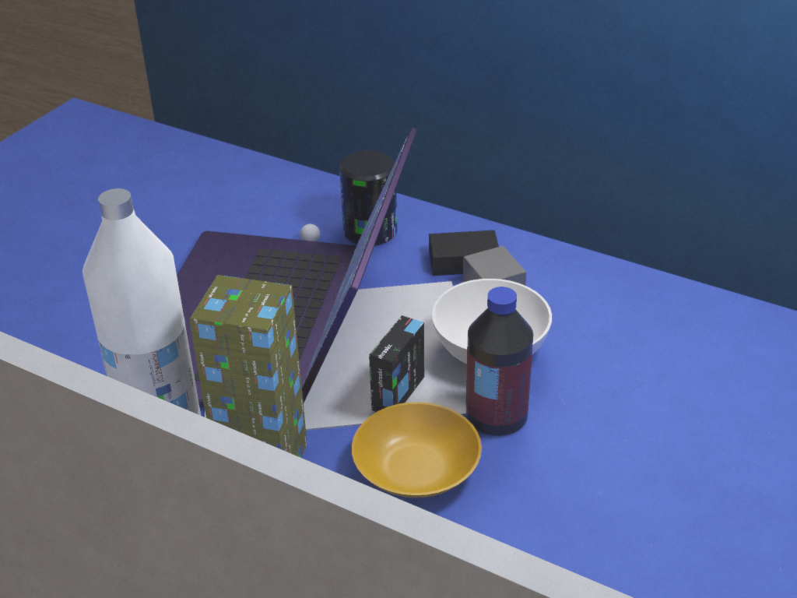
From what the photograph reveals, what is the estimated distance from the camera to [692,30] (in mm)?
1475

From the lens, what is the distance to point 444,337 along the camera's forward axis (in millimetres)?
1285

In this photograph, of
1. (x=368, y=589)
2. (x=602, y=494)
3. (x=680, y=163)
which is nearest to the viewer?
(x=368, y=589)

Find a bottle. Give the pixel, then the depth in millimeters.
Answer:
[138, 306], 1086 millimeters

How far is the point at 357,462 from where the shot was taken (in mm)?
1168

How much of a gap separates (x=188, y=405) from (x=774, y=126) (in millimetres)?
843

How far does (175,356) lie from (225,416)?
0.081 metres

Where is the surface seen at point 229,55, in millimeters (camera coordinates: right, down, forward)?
(-284, -410, 1916)

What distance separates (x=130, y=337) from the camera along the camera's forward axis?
1107mm

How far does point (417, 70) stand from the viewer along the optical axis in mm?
1734

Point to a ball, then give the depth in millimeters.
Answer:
[310, 233], 1517 millimeters

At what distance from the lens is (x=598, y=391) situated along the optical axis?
50.94 inches

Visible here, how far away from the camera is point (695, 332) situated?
137.2 cm

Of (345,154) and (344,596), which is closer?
(344,596)

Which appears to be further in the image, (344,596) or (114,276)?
(114,276)

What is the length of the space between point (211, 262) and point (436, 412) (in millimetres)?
414

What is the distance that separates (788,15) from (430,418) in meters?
0.675

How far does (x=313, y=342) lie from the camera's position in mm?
1350

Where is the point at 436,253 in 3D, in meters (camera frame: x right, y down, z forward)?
(0.049, -0.059, 1.461)
